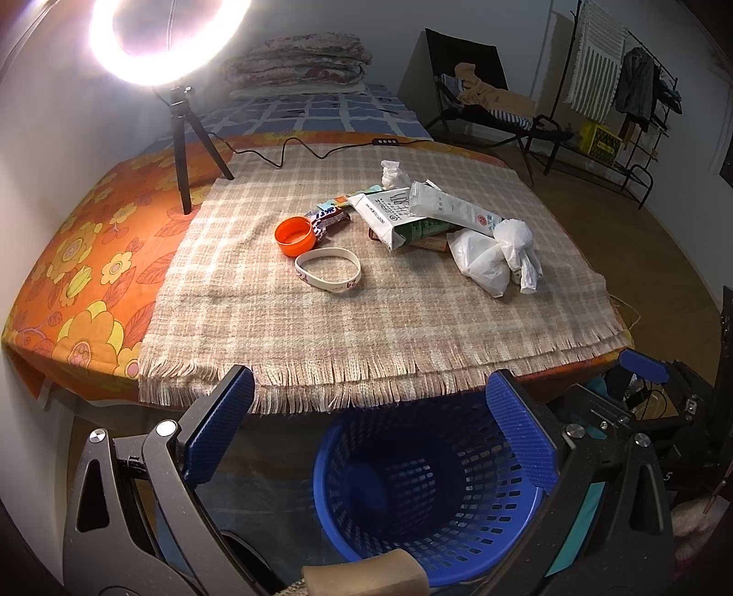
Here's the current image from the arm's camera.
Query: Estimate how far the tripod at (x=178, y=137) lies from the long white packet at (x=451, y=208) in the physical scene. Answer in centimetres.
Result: About 40.4 cm, straight-line.
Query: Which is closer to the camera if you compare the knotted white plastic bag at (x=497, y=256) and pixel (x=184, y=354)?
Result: Closer: pixel (x=184, y=354)
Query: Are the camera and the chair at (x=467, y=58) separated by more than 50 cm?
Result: Yes
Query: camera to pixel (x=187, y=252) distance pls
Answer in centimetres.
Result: Approximately 31.1 cm.
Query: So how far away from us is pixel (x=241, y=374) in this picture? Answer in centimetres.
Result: It's about 9.7 cm away.
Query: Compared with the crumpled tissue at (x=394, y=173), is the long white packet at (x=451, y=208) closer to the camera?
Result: Yes
